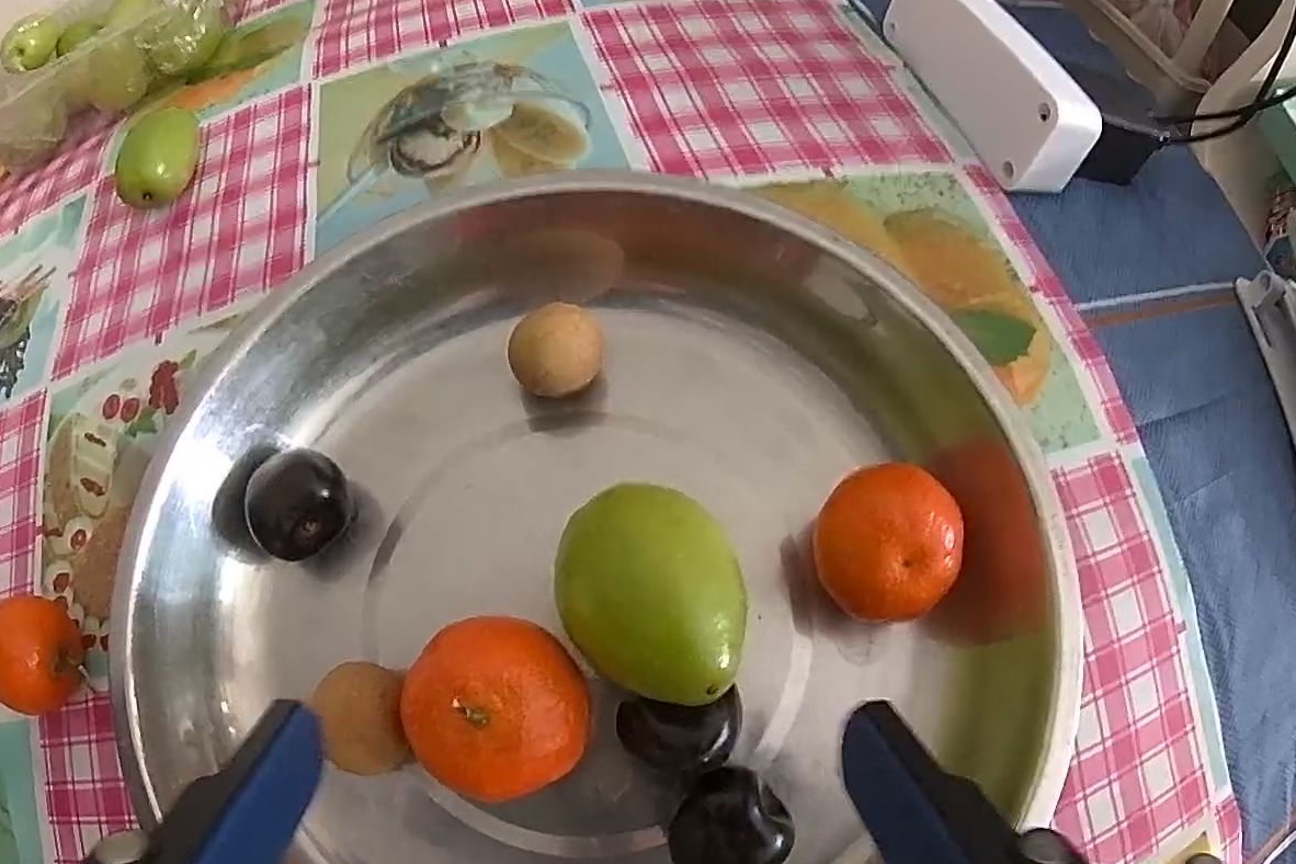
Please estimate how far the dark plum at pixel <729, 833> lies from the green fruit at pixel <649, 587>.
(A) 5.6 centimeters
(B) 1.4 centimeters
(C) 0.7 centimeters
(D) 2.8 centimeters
A
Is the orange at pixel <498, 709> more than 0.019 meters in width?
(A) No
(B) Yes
B
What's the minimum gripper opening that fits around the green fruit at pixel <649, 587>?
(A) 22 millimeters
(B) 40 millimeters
B
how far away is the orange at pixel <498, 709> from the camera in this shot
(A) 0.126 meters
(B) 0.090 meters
A
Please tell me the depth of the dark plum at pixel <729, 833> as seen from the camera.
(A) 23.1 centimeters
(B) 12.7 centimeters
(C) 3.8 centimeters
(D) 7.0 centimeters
B
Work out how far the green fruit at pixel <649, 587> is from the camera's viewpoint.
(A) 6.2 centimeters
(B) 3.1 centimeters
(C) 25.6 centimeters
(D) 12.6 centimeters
D
